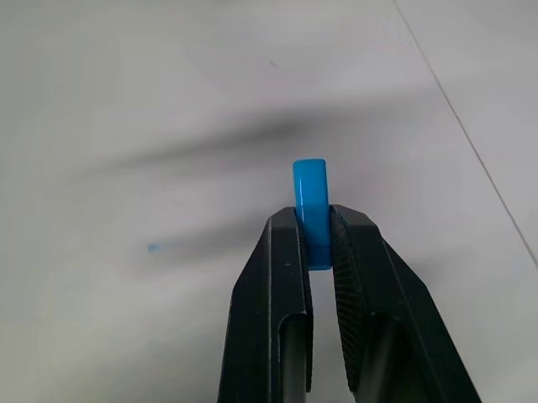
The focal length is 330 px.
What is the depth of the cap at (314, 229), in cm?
9.4
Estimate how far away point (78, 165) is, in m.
0.143
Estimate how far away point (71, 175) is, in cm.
14.1
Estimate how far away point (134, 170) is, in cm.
14.8
